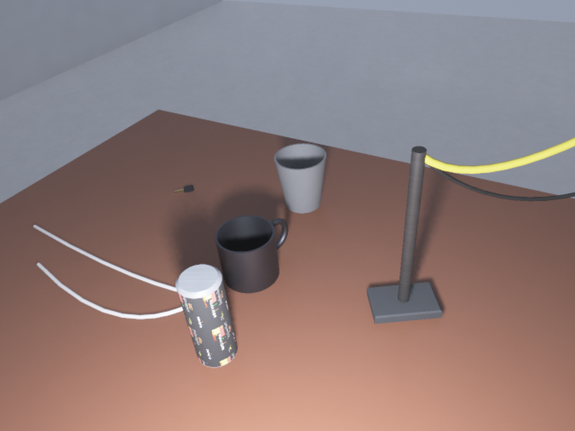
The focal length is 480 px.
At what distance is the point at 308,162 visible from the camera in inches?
33.78

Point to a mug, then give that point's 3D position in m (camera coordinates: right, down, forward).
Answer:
(254,263), at (-0.046, 0.067, 0.668)

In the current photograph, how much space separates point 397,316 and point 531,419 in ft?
0.61

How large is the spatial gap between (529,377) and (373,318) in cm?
19.1

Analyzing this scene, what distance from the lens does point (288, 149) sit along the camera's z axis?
0.84m

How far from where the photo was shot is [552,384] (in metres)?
0.55

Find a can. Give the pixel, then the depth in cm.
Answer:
[207,314], 53.8 cm

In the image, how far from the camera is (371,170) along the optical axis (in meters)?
0.94

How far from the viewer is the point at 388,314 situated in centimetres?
63.0

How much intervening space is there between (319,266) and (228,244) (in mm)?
142

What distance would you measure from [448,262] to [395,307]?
0.14 metres

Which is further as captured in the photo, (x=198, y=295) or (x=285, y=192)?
(x=285, y=192)

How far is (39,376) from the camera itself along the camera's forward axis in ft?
2.00

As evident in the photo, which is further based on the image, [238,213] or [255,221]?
[238,213]

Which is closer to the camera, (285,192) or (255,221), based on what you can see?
(255,221)

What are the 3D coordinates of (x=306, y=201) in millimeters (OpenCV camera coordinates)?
(32, -24, 827)

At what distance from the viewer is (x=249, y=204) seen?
2.891ft

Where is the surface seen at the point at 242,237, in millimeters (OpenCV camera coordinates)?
(-70, 33, 741)

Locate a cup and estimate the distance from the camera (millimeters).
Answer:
(301, 181), 794 millimeters

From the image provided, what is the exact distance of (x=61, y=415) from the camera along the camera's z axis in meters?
0.56
